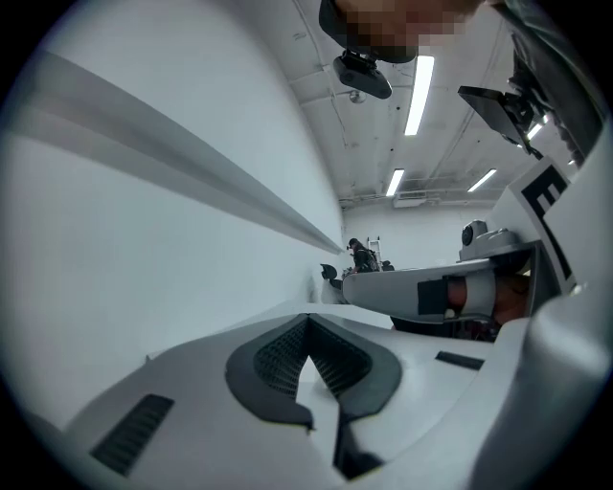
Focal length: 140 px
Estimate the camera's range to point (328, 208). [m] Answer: 2.42
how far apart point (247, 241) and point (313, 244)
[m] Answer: 1.28
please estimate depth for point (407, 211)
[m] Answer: 3.90
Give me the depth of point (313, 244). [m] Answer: 2.02
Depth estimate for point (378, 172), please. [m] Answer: 3.08
